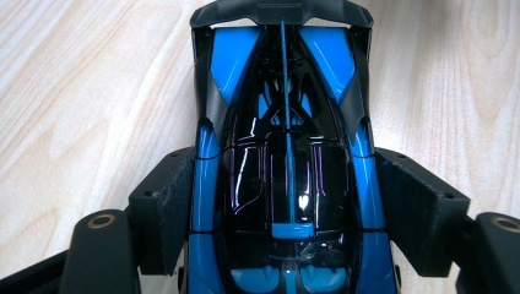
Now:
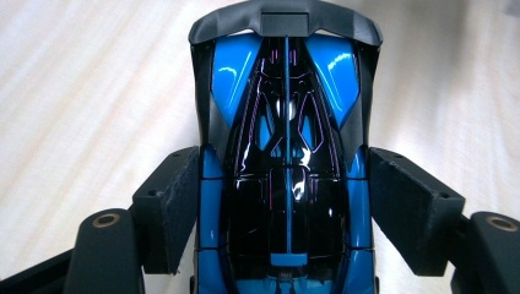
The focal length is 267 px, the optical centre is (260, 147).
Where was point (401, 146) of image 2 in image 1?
hidden
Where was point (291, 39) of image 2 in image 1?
moved
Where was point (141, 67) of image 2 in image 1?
[70, 16]
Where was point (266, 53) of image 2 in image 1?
moved
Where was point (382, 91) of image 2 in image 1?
hidden
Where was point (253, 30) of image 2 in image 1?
moved
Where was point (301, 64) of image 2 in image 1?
moved
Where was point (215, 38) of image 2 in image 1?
moved
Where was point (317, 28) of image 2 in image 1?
moved
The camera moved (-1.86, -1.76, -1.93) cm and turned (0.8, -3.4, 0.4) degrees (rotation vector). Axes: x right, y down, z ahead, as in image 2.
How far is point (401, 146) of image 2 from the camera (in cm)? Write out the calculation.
In image 1: hidden, so can't triangulate
Estimated depth ≈ 14.1 cm
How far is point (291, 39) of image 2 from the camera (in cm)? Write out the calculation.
In image 1: it moved, so can't triangulate
Estimated depth ≈ 8.5 cm
